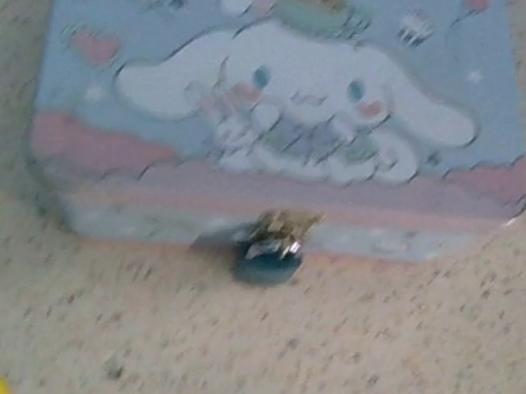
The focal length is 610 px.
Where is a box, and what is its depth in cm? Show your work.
Location: (257, 53)
Opposite edges: (45, 50), (514, 85)
Span in the image = sqrt((514 - 45)^2 + (85 - 50)^2) = 470 px
True span: about 17.1 cm
Depth = focal length * true span / span in the image = 610 * 17.1 / 470 = 22.2 cm
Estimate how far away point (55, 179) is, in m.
0.182
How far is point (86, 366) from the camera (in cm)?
23.5
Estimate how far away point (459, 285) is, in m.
0.285
